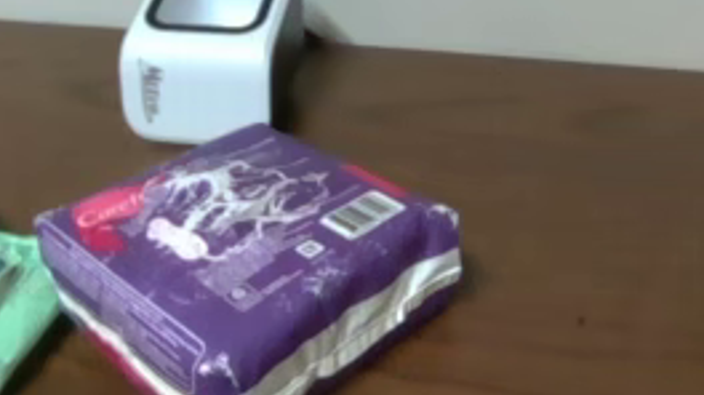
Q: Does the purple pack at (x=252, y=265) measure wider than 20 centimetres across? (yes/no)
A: no
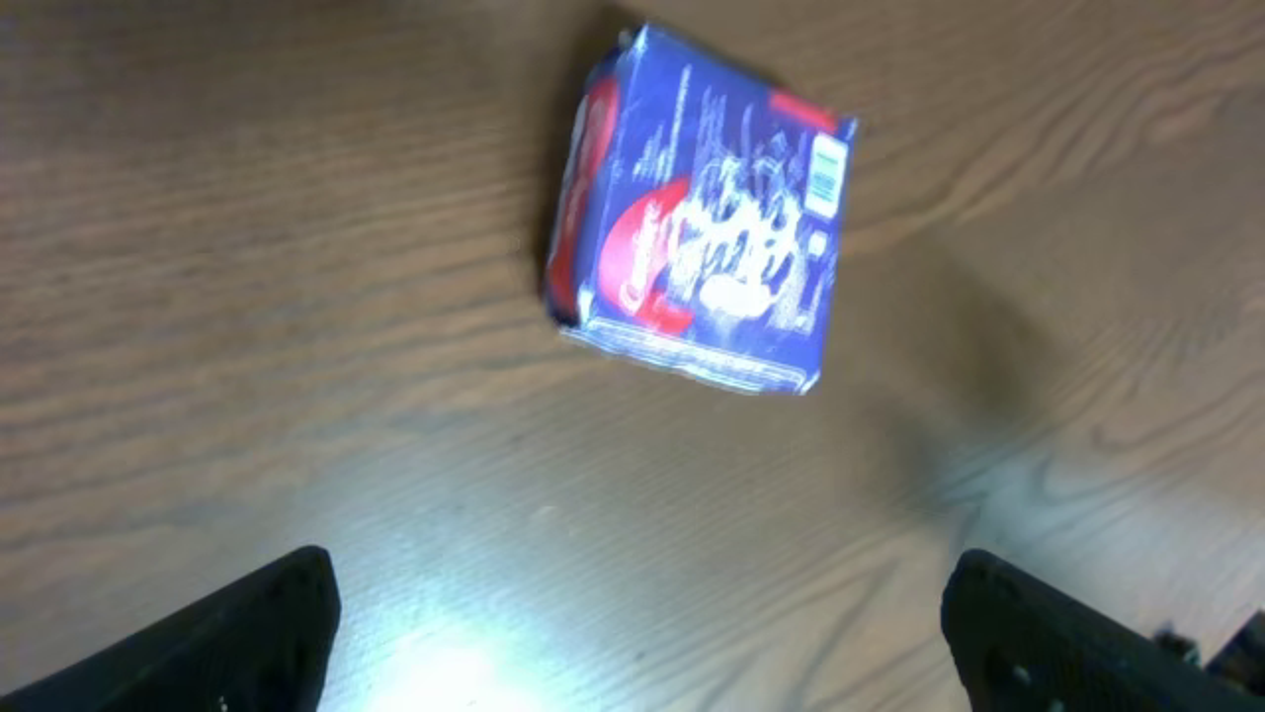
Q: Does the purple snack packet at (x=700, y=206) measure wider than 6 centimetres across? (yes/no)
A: yes
